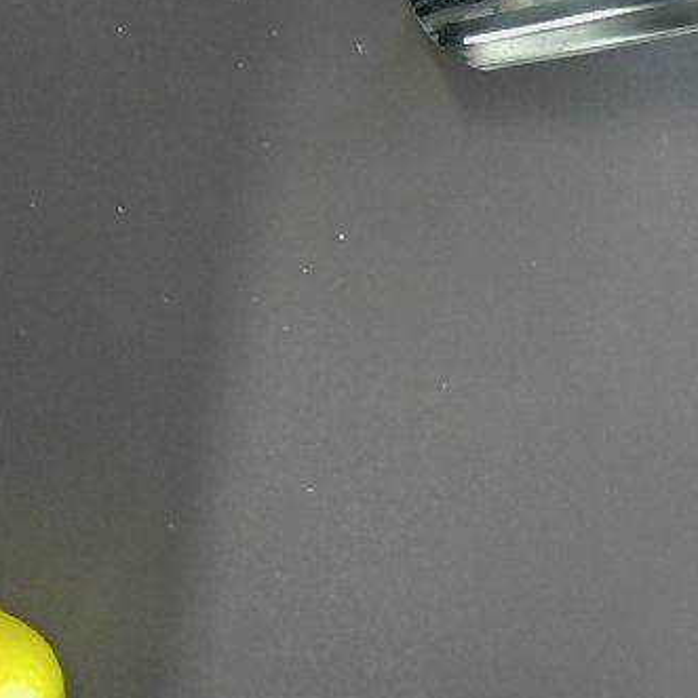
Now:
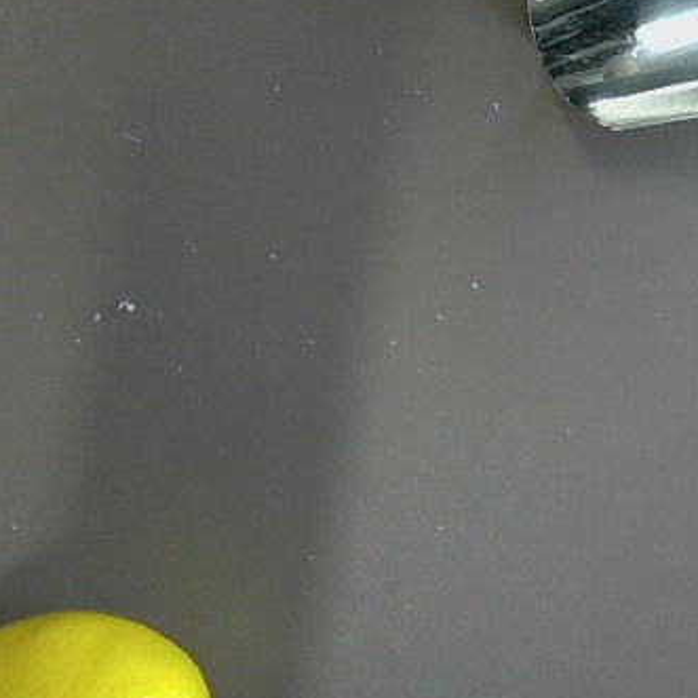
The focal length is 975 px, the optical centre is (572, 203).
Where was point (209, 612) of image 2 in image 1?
[64, 587]
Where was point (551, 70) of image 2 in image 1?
[418, 8]
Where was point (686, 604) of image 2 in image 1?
[569, 556]
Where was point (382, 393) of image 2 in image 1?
[245, 351]
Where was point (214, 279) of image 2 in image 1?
[56, 234]
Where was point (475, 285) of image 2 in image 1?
[342, 236]
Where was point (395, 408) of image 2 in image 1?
[259, 366]
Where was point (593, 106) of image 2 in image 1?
[463, 46]
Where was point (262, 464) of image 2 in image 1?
[116, 430]
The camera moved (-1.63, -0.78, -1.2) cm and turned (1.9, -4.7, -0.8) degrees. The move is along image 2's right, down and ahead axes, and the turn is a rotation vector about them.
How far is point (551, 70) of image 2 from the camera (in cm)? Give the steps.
Same point in image 1: (418, 8)
Lens distortion: small
Without the rotation = (418, 8) rotated by (-1.9, 4.7, 0.8) degrees = (502, 42)
Shift in x = 502 − 551 = -49 px
Pixels from centre = 502 − 572 = -70 px
Depth = (focal length × move right − pixels from centre × move ahead) ÷ shift = (975 × (-1.63) − (-70) × (-1.2)) ÷ (-49) = (-1589.25 − 84) ÷ (-49) = -1673.25 ÷ (-49) = 34.1 cm
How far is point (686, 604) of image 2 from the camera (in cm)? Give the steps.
Same point in image 1: (569, 556)
Lens distortion: small
Without the rotation = (569, 556) rotated by (-1.9, 4.7, 0.8) degrees = (644, 595)
Shift in x = 644 − 686 = -42 px
Pixels from centre = 644 − 572 = 72 px
Depth = (focal length × move right − pixels from centre × move ahead) ÷ shift = (975 × (-1.63) − 72 × (-1.2)) ÷ (-42) = (-1589.25 − (-86.4)) ÷ (-42) = -1502.85 ÷ (-42) = 35.8 cm
